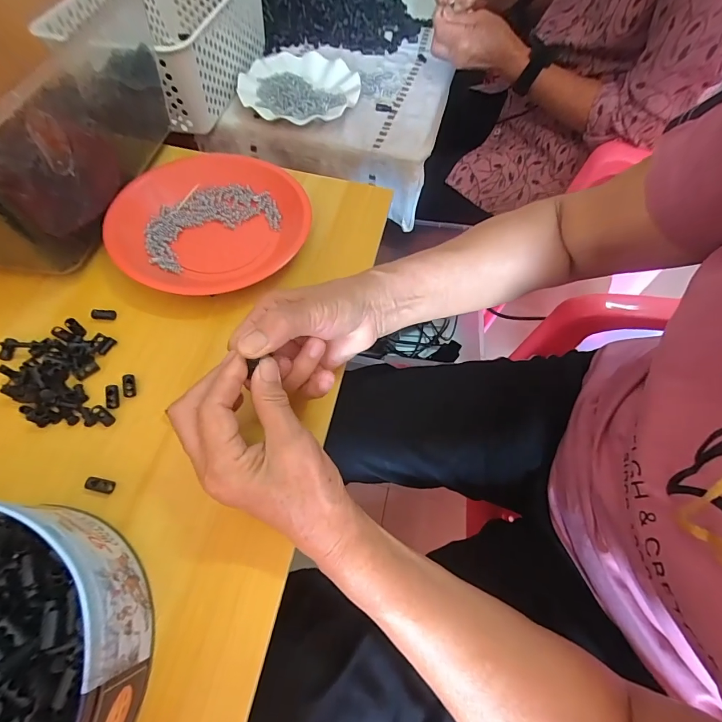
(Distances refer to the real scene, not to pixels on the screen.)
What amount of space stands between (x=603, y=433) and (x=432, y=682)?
0.806 ft

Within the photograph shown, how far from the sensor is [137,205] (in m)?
0.38

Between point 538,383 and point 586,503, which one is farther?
point 538,383

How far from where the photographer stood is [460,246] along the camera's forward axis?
1.096 ft

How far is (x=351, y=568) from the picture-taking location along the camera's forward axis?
223 millimetres

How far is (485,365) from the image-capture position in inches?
17.52

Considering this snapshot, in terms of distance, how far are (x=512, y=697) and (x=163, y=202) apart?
0.51m

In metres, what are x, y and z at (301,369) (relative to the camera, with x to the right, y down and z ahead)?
(-0.043, 0.006, 0.270)

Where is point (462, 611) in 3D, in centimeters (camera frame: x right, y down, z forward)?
(6.4, 15.8, 23.3)

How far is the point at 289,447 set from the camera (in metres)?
0.22

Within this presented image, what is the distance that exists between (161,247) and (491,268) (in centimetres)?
32.6

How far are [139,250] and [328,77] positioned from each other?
45.2cm

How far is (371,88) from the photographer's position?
1.983ft

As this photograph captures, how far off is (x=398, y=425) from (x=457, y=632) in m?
0.17

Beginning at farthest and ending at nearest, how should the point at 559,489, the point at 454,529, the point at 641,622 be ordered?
the point at 454,529, the point at 559,489, the point at 641,622

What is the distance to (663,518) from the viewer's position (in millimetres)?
226

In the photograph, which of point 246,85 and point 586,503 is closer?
point 586,503

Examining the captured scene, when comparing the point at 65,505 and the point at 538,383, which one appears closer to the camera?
the point at 65,505

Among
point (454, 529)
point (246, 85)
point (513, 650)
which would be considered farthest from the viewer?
point (454, 529)

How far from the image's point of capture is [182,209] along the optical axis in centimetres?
40.5

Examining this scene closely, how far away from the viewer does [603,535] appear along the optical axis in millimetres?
314

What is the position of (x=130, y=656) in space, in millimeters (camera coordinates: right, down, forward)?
(-127, 163, 204)

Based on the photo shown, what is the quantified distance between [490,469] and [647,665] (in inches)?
7.31
